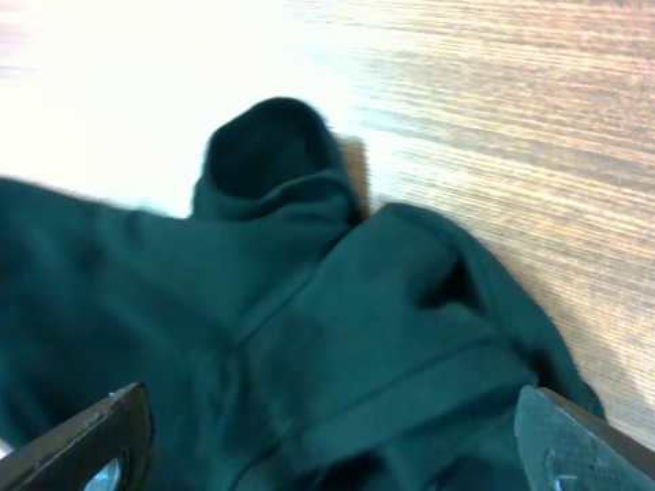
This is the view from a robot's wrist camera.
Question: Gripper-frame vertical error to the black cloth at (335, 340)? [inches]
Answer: 1.9 down

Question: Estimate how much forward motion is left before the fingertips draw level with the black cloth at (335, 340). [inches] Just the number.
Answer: 3.5

